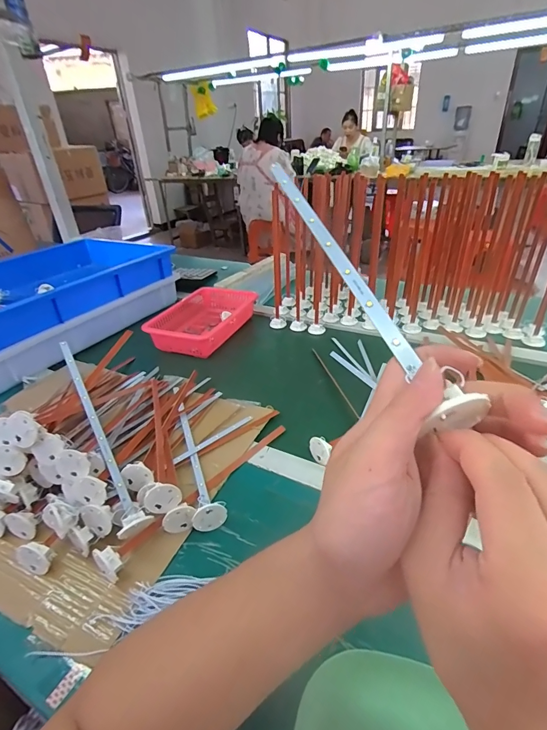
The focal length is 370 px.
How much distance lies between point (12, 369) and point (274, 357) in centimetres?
52.3

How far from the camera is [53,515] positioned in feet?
1.327

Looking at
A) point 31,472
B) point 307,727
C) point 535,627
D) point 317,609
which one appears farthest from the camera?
point 31,472

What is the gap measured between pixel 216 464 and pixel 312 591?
1.163 feet

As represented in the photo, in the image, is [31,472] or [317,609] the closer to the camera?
[317,609]

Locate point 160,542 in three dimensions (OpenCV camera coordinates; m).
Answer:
(-0.130, 0.203, 0.431)

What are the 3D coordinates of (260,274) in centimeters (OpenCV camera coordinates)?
(-3.9, -26.9, 111.2)

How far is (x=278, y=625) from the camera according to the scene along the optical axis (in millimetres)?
190

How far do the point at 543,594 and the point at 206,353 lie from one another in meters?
0.732

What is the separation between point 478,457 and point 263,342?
0.724 metres

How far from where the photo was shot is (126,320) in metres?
0.934

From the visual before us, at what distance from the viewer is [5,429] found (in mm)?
439

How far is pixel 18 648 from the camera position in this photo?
355 mm

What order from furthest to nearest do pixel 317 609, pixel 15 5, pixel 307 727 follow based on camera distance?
pixel 15 5, pixel 307 727, pixel 317 609

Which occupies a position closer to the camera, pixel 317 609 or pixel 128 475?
pixel 317 609

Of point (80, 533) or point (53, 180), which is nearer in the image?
point (80, 533)

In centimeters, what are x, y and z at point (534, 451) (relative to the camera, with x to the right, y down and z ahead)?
(12.2, 4.1, 17.6)

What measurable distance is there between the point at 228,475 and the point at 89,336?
552mm

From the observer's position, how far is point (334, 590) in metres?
0.173

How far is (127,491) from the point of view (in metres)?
0.448

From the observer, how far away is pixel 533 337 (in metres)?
0.739

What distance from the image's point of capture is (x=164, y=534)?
0.436 metres
